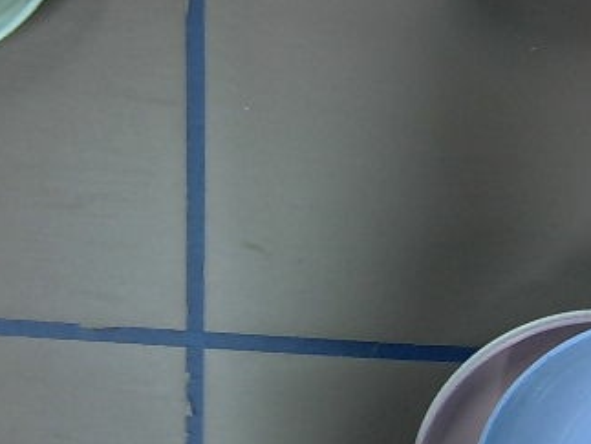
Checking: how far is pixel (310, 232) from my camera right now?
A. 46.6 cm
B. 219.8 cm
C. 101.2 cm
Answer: A
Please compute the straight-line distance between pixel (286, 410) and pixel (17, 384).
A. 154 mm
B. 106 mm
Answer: A
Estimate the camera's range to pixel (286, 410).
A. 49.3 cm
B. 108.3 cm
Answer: A
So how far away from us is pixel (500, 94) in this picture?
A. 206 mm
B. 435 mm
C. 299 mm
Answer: B
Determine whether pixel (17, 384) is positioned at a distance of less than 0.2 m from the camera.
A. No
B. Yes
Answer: A
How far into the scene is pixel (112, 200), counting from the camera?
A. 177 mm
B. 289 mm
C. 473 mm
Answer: C
